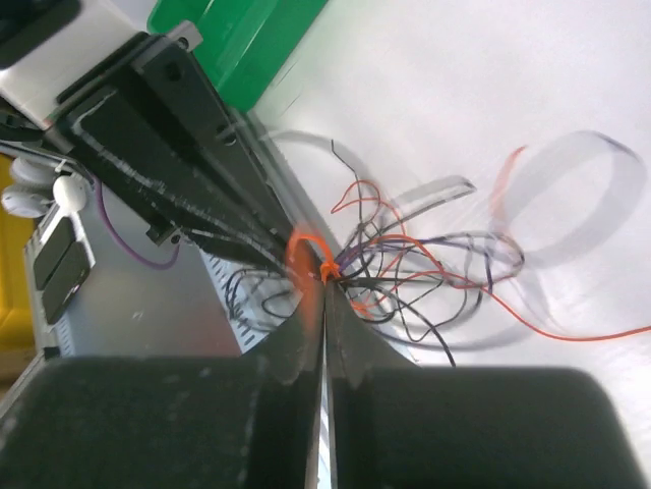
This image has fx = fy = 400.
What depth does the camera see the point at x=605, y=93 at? Approx. 28.9 centimeters
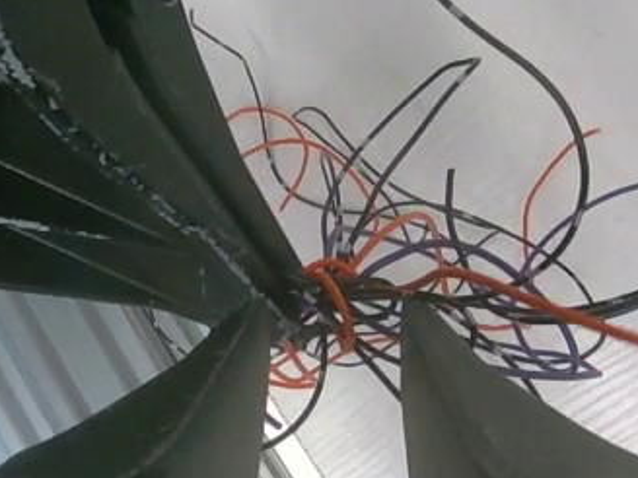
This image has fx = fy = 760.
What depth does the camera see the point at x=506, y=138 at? Approx. 32.8 centimeters
